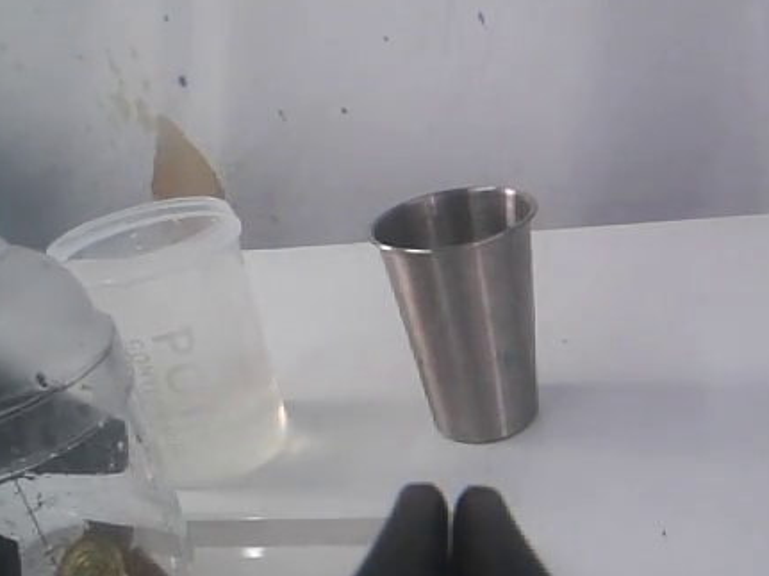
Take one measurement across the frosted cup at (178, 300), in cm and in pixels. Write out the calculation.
Real span ≈ 16.7 cm
Endpoints: (130, 209), (263, 461)
Apparent span = √((263 - 130)² + (461 - 209)²) = 285 px
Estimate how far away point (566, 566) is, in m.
0.394
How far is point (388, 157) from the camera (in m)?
0.896
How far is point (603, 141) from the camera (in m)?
0.828
